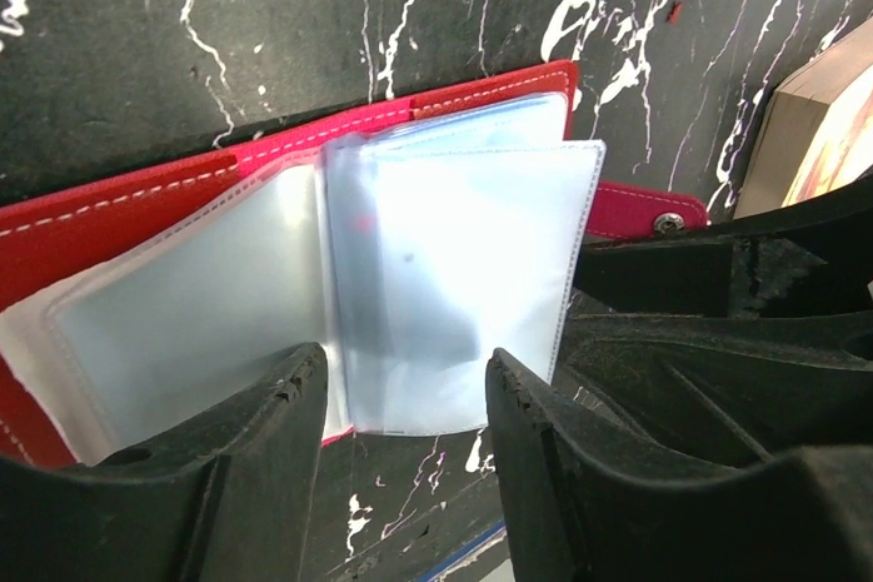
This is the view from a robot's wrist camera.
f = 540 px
Query: From the viewpoint of someone looking back toward the camera, is the orange-brown book located at (x=847, y=103) on their right or left?
Result: left
Query: After exchanging the two side halves of this picture, would the left half contain the orange-brown book located at (x=847, y=103)?
Result: yes
